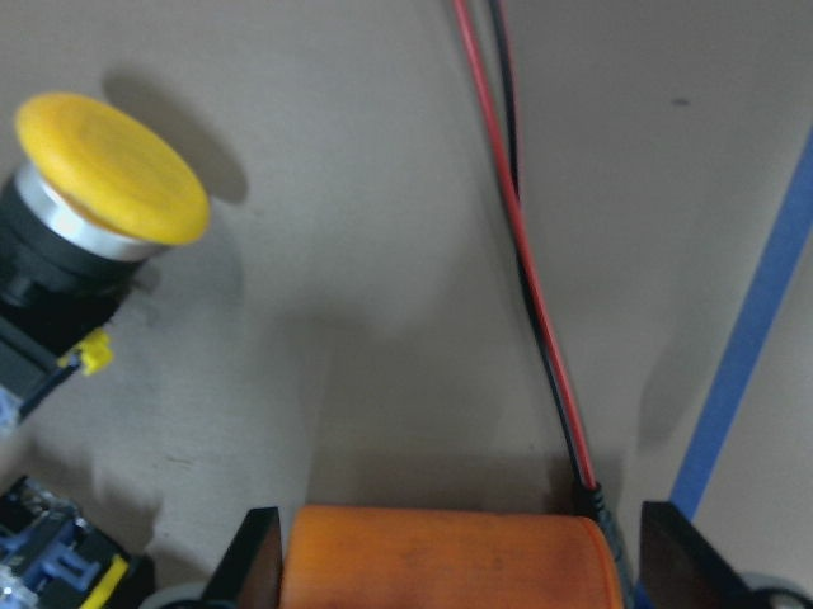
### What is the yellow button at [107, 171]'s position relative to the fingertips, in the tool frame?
left by 6.7 cm; up by 8.8 cm; back by 4.4 cm

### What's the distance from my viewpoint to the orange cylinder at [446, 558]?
14.2 cm

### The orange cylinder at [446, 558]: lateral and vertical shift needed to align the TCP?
left by 0.3 cm; down by 0.1 cm

